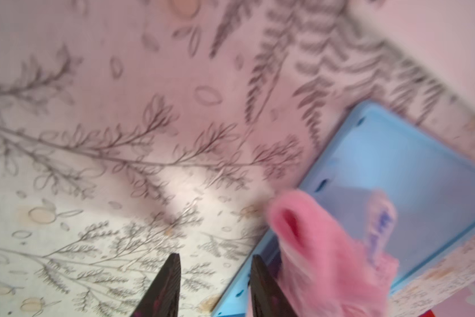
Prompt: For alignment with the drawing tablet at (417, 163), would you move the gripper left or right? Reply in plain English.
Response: Looks like right.

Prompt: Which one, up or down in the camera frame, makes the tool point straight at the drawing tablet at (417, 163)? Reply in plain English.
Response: The answer is up.

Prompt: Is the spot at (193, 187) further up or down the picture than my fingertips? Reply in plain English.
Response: In the picture, the spot at (193, 187) appears further up.

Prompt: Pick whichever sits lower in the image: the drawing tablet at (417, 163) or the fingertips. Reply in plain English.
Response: The fingertips are lower in the image.

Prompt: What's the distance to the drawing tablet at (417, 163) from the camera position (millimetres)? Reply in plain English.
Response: Roughly 117 millimetres.

